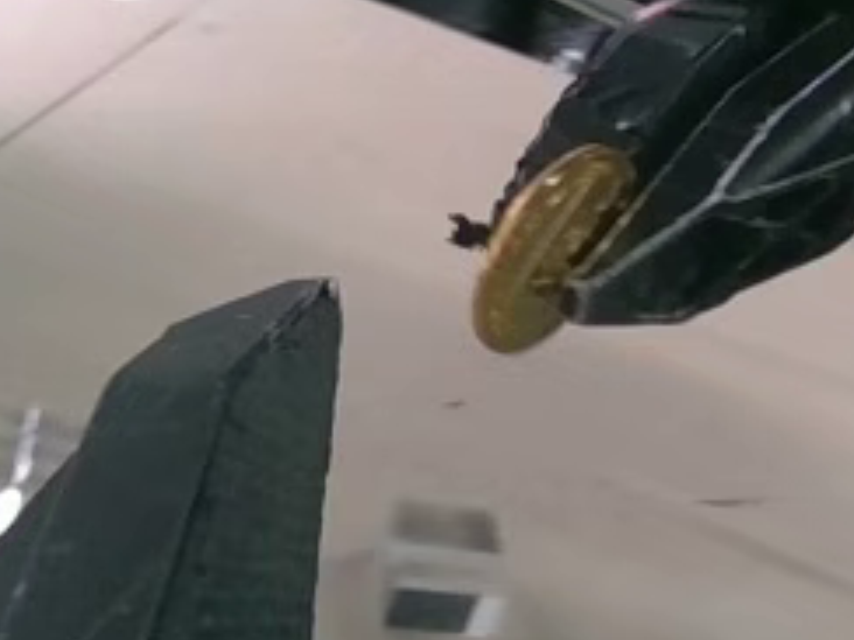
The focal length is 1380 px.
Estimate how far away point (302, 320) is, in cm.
9.2
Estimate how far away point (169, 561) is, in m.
0.065
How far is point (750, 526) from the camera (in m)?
0.428
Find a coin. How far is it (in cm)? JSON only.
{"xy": [551, 250], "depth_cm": 14.6}
